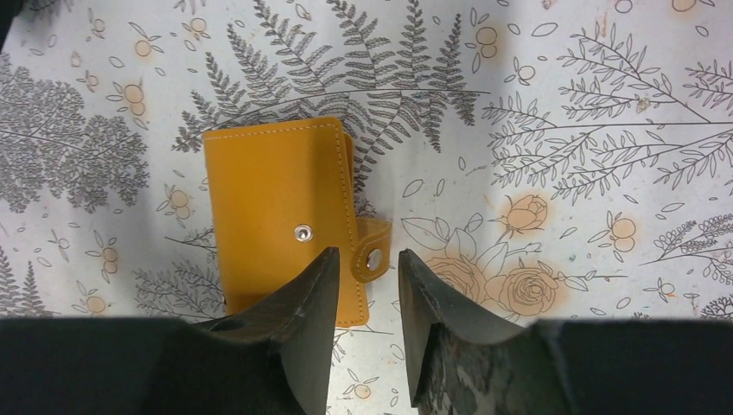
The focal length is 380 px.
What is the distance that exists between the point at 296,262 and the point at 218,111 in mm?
89

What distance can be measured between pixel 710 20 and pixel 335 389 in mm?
249

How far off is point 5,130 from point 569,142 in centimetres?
30.5

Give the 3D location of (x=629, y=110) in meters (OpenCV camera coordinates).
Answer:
(0.114, -0.045, 0.163)

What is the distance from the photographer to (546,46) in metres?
0.163

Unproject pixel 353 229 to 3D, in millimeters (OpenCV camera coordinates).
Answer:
(-8, 8, 175)

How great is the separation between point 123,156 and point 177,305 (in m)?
0.091

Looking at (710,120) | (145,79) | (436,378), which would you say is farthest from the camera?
(145,79)

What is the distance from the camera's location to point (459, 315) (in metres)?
0.082

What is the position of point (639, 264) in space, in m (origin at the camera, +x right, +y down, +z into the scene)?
(0.128, 0.025, 0.176)

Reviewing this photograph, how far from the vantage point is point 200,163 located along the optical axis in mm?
199

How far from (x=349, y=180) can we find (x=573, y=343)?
143 mm

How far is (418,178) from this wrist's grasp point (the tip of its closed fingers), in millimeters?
54

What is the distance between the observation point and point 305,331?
0.077m

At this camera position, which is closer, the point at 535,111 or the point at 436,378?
the point at 436,378

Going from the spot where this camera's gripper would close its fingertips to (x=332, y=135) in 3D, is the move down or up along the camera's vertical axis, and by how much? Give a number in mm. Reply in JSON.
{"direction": "up", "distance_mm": 52}

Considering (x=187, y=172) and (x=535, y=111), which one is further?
(x=187, y=172)

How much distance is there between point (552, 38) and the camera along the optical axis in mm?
162

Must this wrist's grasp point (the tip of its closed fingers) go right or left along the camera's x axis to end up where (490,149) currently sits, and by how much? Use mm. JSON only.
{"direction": "right", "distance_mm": 57}

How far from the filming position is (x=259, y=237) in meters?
0.179

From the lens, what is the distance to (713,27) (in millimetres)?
152

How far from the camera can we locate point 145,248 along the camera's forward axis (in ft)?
0.708

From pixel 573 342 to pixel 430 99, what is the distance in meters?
0.156

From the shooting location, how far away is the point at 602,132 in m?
0.166

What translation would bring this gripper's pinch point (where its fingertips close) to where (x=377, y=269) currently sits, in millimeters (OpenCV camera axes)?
(4, 10, 37)

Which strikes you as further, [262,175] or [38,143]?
[38,143]

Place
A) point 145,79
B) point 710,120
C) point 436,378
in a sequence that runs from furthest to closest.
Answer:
1. point 145,79
2. point 710,120
3. point 436,378
